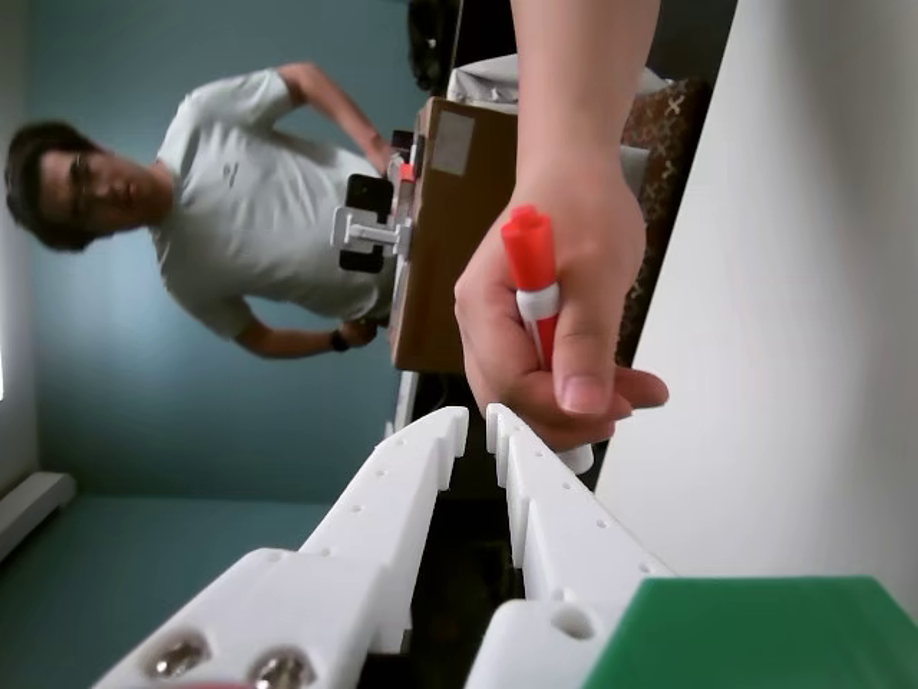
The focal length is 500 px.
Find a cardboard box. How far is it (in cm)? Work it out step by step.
Location: (464, 190)
Edges: (437, 372), (471, 106)
Apparent size = √((471 − 437)² + (372 − 106)²) = 268 px
True size ≈ 46.2 cm
Distance from the camera = focal length × true size / apparent size = 500 × 46.2 / 268 = 86.2 cm
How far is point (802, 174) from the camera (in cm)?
35.0
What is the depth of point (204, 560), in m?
3.565
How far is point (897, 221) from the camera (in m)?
0.277
